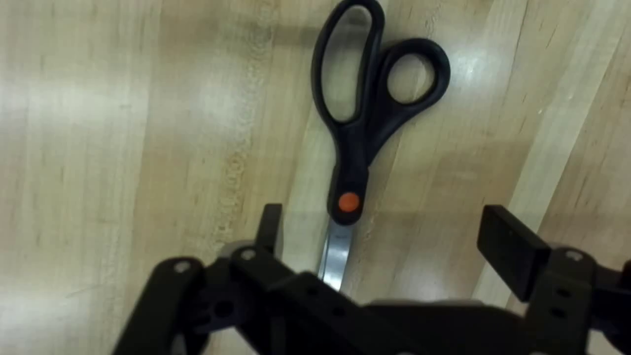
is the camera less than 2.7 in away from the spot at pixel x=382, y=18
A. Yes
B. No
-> B
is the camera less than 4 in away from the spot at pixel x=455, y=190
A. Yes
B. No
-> B
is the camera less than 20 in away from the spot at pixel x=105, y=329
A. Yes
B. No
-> A
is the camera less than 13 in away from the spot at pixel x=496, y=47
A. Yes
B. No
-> A
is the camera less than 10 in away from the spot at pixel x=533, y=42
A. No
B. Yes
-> B
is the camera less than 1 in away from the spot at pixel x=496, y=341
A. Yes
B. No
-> B
